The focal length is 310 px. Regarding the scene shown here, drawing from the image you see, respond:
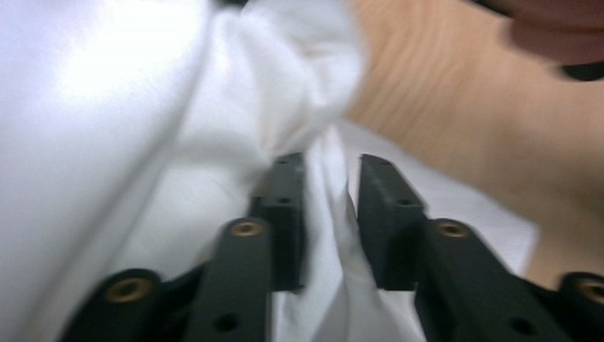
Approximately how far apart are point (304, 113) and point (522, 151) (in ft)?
0.55

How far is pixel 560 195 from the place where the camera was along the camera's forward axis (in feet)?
0.62

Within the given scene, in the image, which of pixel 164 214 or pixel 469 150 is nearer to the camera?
pixel 164 214

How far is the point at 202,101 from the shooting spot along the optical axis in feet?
0.41

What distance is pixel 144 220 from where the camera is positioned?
106mm

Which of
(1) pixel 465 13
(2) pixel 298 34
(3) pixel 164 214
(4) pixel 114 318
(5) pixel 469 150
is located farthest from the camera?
(1) pixel 465 13

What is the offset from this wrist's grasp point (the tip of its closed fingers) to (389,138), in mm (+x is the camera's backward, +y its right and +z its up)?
(-83, 45, 22)

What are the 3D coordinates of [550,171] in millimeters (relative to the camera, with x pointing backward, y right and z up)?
(-199, 161, 0)

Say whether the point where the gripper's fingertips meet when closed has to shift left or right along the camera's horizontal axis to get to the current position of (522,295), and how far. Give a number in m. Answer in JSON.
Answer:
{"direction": "right", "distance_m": 0.028}

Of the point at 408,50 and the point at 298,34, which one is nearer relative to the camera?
the point at 298,34

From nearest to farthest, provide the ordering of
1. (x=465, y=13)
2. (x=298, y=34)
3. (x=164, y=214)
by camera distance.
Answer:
(x=164, y=214) → (x=298, y=34) → (x=465, y=13)

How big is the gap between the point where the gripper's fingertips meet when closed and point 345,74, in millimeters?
49

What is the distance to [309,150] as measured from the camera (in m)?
0.12

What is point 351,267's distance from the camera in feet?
0.30

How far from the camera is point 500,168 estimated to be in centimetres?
19.5

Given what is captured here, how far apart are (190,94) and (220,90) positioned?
0.01 meters

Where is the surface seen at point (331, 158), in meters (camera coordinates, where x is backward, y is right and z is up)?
(-0.119, 0.011, 0.005)

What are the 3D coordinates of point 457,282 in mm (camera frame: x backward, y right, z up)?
(-56, 28, -20)

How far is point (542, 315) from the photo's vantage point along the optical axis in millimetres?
49

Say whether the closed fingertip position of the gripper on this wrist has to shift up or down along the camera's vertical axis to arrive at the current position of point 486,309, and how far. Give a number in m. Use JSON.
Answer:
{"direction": "down", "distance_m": 0.021}

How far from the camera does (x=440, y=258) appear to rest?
2.48 inches

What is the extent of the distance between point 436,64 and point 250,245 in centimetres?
23.2

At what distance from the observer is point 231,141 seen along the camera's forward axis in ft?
0.39

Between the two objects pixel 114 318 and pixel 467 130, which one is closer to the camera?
pixel 114 318

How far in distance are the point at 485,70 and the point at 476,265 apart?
23.8cm

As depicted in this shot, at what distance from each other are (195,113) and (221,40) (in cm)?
3.8

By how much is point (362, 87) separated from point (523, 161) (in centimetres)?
11.6
